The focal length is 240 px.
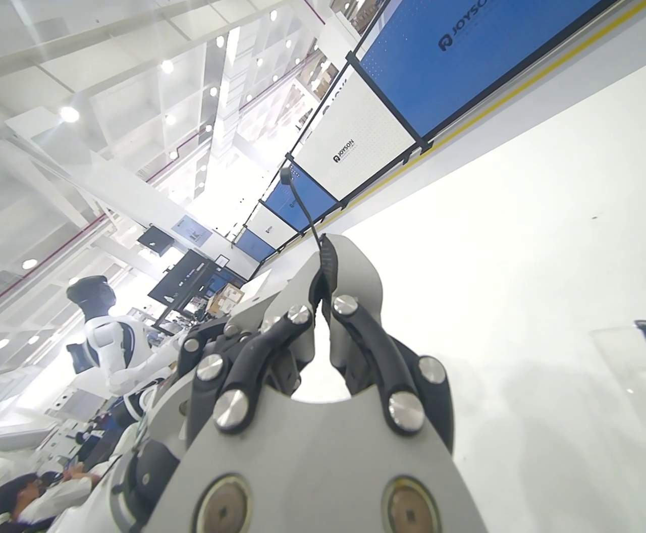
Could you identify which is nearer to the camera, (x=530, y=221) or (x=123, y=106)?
(x=530, y=221)

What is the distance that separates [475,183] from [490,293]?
21.1 cm

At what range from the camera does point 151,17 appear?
4574 mm

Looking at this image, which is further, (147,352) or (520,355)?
(147,352)

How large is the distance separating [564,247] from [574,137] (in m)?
0.167

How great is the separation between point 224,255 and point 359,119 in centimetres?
377.2

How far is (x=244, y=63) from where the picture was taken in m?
6.124

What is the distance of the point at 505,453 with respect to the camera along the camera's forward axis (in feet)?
0.535

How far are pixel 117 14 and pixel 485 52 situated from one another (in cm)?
657.1

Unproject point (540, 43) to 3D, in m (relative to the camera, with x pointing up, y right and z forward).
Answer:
(1.383, 1.395, 1.482)

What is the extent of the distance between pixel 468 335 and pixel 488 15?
2250 mm

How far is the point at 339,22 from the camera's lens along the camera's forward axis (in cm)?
663.9

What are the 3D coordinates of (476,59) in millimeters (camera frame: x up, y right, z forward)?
(1418, 1082, 1650)

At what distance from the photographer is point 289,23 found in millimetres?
6537

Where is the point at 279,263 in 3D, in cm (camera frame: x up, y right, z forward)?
(-14.8, -78.7, 386.3)

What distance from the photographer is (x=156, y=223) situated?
4.628 m

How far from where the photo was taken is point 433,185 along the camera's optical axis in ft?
1.537

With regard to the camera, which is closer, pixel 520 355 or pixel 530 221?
pixel 520 355

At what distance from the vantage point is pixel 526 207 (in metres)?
0.272

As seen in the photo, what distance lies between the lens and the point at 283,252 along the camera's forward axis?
13.684 ft

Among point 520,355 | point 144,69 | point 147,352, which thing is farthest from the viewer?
point 144,69

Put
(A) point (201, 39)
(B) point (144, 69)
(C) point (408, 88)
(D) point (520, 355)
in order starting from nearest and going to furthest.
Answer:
(D) point (520, 355) → (C) point (408, 88) → (B) point (144, 69) → (A) point (201, 39)

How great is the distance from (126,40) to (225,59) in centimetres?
223.2
